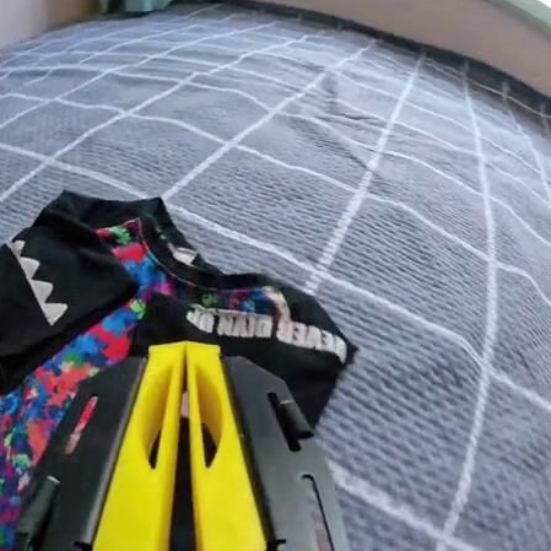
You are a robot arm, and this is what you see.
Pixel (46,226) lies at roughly 23.9 cm from the camera.
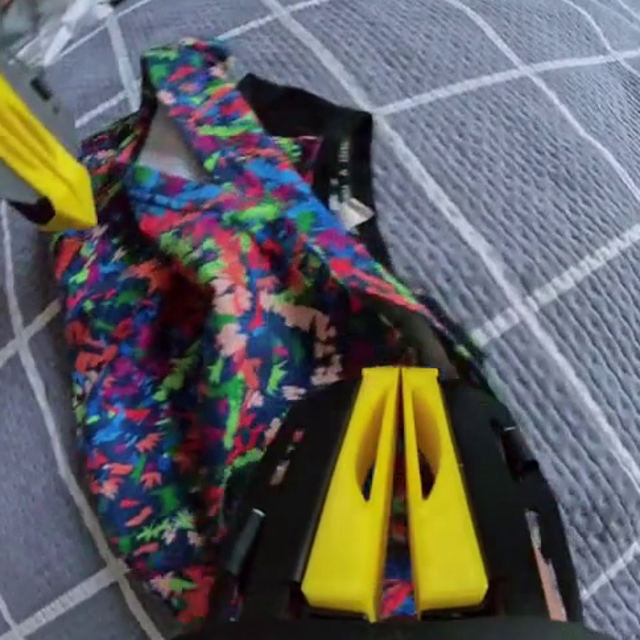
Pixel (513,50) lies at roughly 25.0 cm from the camera.
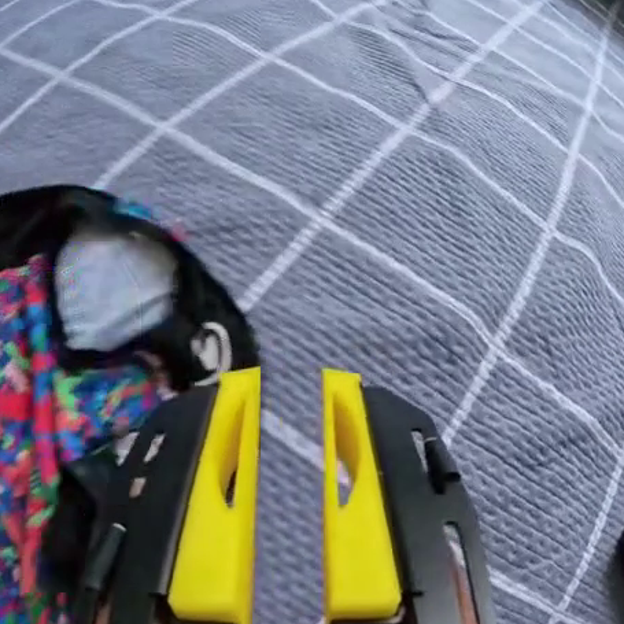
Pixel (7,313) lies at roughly 21.9 cm from the camera.
